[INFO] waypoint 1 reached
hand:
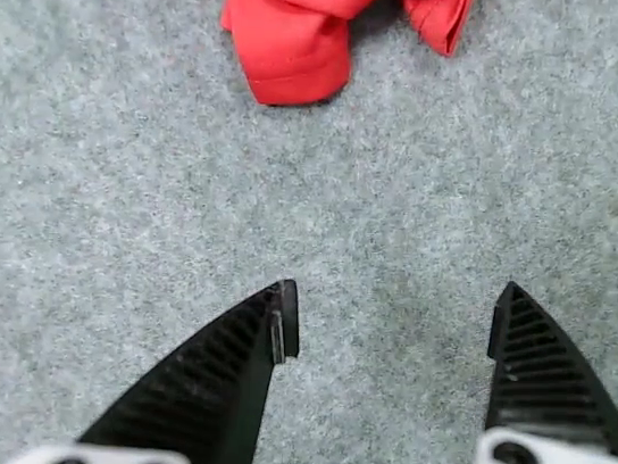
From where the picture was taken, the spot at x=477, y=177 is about 18.8 cm away.
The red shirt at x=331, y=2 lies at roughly 15.4 cm from the camera.
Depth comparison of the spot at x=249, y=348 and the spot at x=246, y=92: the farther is the spot at x=246, y=92.
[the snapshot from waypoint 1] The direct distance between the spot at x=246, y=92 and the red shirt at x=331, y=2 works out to 4.8 cm.
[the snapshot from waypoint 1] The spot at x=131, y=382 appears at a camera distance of 20.7 cm.
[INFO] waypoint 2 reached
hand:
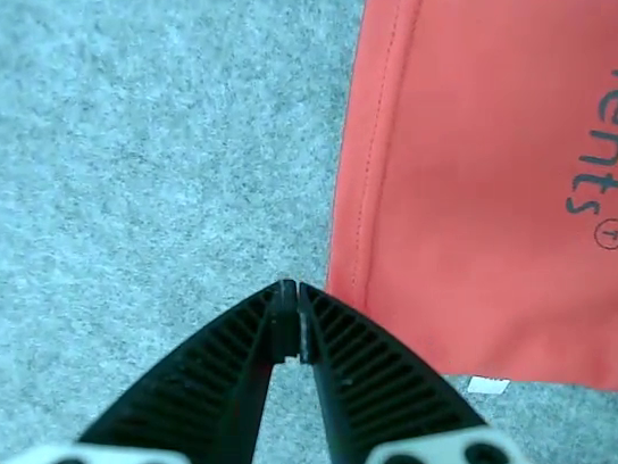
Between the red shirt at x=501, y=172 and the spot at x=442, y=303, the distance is 5.2 cm.
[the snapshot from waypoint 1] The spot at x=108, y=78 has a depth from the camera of 18.7 cm.
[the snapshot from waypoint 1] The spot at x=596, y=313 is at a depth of 19.5 cm.
